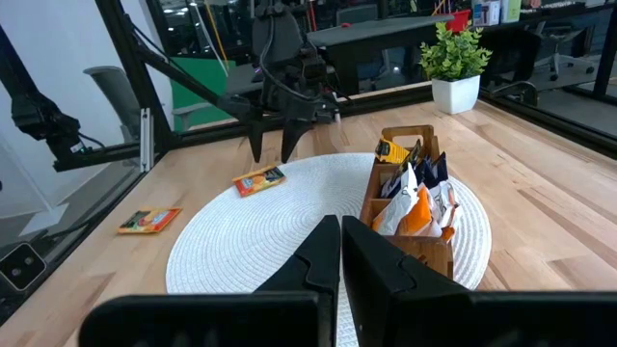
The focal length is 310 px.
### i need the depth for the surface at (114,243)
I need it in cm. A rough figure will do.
Maybe 43 cm.

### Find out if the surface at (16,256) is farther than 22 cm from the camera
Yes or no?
yes

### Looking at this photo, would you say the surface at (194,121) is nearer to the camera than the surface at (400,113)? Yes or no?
no

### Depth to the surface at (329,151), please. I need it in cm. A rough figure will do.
Estimated at 58 cm.

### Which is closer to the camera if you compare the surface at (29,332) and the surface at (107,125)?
It looks like the surface at (29,332) is nearer.

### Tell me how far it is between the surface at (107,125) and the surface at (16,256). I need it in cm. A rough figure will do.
My estimate is 305 cm.

